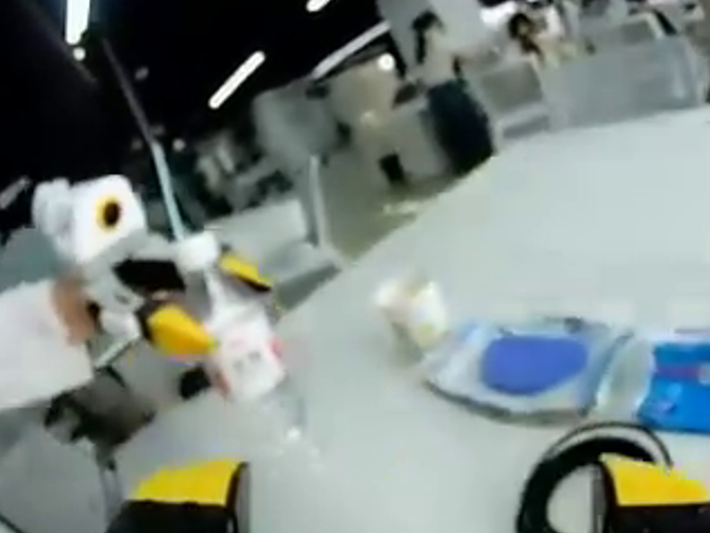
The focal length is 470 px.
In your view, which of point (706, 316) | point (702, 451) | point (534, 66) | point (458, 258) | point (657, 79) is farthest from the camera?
point (534, 66)

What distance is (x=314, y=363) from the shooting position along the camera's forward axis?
64.6cm

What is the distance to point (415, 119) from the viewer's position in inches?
169.64

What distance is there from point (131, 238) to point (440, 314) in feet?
1.047

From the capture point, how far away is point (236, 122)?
4900 millimetres

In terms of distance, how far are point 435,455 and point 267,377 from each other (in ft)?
0.537

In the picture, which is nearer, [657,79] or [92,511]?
[92,511]

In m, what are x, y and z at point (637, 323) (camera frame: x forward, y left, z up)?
(0.378, -0.257, -0.055)

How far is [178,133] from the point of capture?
4.728 m

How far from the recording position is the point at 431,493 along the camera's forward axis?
1.114 feet

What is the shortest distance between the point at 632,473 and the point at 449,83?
367.0 cm

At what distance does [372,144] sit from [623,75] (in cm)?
400.6

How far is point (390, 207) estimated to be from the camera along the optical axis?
14.550 ft

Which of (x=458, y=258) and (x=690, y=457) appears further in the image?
(x=458, y=258)

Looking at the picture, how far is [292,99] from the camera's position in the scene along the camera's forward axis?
500.2 centimetres

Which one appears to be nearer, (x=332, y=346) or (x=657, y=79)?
(x=332, y=346)

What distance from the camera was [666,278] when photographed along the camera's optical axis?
40.5 centimetres

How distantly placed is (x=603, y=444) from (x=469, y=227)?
1.870 feet

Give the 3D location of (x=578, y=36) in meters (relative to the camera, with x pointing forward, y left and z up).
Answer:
(3.025, -1.671, 1.761)

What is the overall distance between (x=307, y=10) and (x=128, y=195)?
503.6 cm

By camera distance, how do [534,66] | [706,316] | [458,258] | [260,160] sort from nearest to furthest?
[706,316] → [458,258] → [534,66] → [260,160]

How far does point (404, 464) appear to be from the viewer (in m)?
0.385

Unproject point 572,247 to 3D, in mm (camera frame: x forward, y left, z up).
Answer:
(564, -277, 24)
